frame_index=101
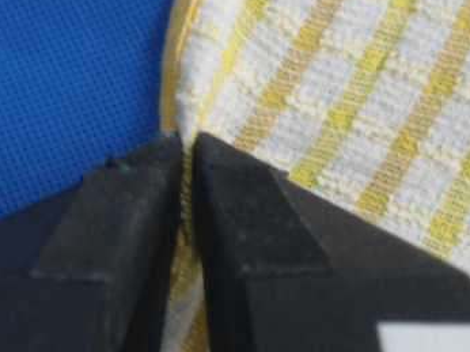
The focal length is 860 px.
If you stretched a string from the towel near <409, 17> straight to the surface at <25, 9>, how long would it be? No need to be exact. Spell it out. seventy-seven millimetres
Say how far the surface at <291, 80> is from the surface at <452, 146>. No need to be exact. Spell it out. thirty-four millimetres
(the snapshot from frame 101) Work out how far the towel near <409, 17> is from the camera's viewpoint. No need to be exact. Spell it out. one hundred seventy-seven millimetres
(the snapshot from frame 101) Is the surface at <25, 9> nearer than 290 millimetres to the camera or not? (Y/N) Y
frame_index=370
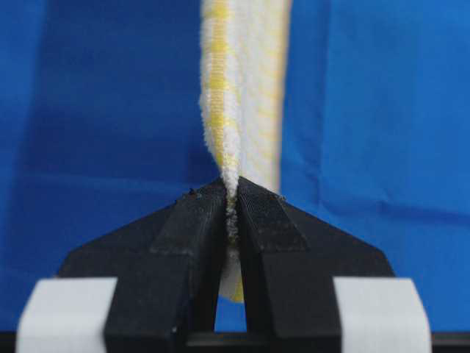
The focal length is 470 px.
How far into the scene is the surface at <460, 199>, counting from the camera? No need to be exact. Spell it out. two hundred ninety-eight millimetres
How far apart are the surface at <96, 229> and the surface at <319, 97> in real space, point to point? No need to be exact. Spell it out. one hundred sixty-one millimetres
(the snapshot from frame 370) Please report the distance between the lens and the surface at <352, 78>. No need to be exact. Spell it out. three hundred four millimetres
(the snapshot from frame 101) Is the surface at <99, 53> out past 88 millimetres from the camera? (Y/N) Y
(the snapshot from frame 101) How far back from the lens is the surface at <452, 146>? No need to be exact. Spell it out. one hundred seventy-two millimetres
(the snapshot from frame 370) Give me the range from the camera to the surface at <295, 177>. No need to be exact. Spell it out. two hundred ninety-one millimetres
